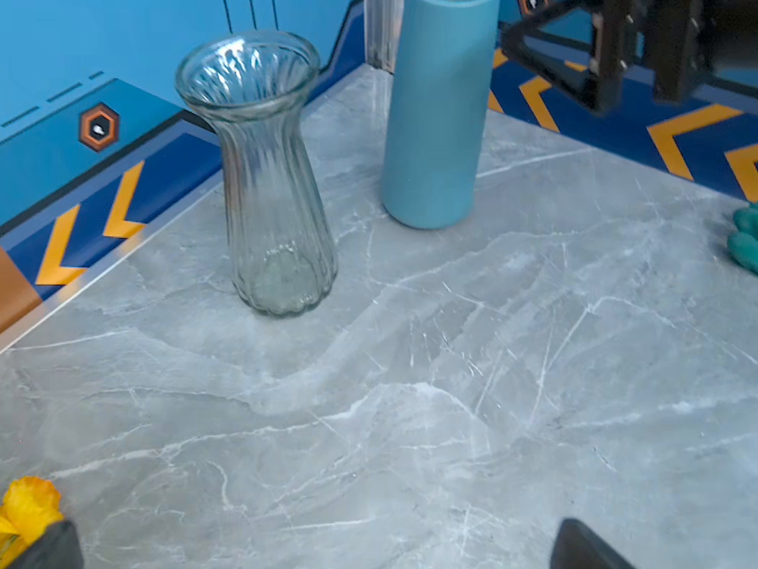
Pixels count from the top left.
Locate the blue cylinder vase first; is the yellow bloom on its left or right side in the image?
left
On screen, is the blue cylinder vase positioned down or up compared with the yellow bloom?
up
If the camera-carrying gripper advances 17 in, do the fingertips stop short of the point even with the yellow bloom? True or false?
false
